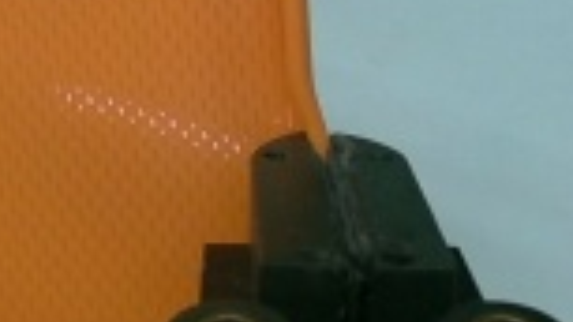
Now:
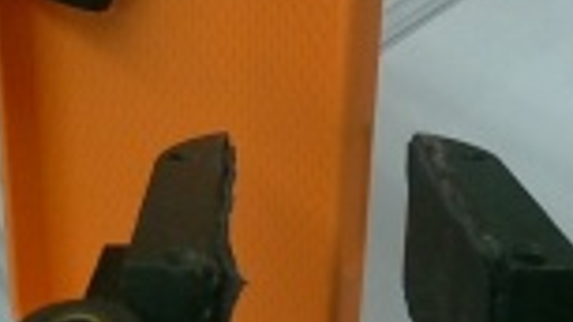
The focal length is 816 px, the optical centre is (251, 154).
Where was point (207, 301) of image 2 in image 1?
on the gripper
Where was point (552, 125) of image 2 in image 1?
hidden
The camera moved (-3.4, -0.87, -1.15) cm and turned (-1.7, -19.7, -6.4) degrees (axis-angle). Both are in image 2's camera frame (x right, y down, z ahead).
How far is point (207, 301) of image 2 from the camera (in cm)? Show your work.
Same point in image 1: it moves with the camera, so can't triangulate
Depth by eye ~ 7.5 cm
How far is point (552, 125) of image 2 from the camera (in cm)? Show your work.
Same point in image 1: hidden, so can't triangulate
Depth by eye ~ 28.2 cm
